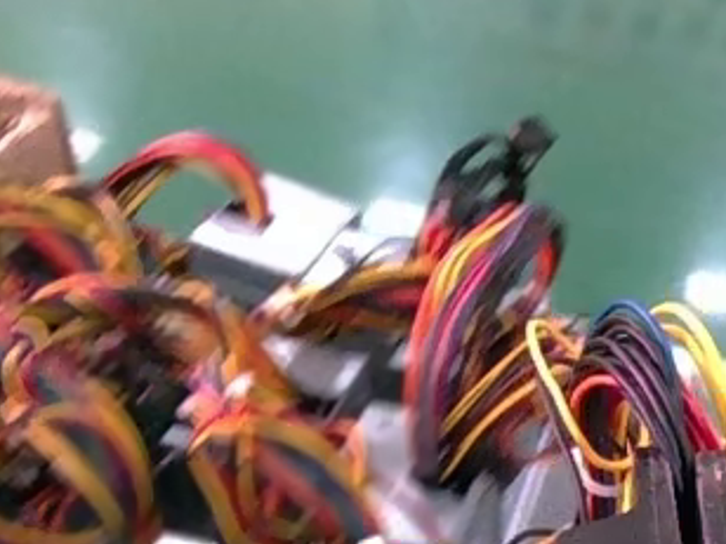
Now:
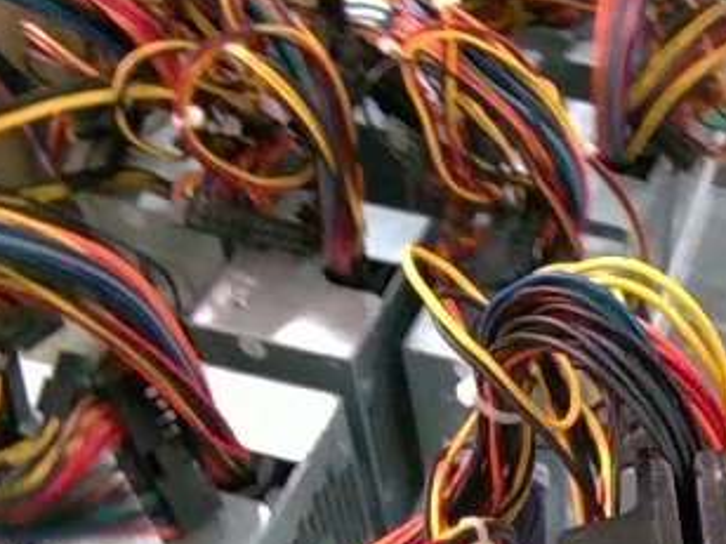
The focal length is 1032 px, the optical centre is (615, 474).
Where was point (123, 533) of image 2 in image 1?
out of view
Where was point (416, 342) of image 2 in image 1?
out of view
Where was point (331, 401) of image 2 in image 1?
out of view
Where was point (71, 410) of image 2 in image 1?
out of view
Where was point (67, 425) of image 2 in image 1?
out of view
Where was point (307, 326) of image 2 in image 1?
out of view
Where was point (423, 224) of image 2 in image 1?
out of view
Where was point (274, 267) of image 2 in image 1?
out of view
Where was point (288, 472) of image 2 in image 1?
out of view
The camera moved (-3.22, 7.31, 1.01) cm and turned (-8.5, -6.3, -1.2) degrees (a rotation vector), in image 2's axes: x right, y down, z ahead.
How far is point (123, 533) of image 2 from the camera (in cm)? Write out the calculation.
In image 1: out of view, so can't triangulate
Depth ≈ 32.1 cm
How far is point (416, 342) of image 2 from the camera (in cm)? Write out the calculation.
In image 1: out of view, so can't triangulate
Depth ≈ 39.5 cm
